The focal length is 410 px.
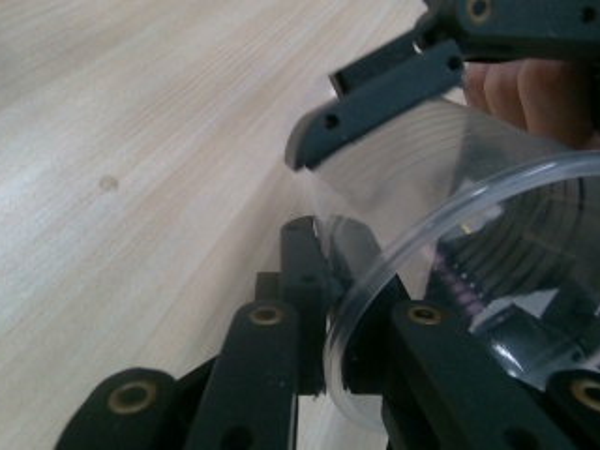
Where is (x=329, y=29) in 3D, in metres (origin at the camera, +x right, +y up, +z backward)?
(0.019, 0.127, -0.263)

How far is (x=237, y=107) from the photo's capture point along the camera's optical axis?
0.188m

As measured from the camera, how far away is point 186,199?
155mm

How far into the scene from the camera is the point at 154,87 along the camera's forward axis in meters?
0.164

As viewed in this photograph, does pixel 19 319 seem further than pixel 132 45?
No

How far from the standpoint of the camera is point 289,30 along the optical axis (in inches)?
9.27

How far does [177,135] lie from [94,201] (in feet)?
0.147

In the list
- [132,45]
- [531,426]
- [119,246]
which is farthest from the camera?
[132,45]

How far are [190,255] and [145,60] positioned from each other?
85 millimetres

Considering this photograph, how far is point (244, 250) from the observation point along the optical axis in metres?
0.162

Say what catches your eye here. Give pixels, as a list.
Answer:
- clear plastic cup (505,254)

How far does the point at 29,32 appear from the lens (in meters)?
0.140

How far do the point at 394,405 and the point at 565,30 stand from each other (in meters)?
0.094

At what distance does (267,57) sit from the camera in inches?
8.45

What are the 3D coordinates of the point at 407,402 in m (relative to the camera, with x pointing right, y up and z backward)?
(0.018, -0.029, -0.067)

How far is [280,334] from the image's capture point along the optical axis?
64mm

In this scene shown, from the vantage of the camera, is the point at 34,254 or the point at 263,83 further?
the point at 263,83

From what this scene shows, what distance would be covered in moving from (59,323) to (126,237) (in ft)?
0.111
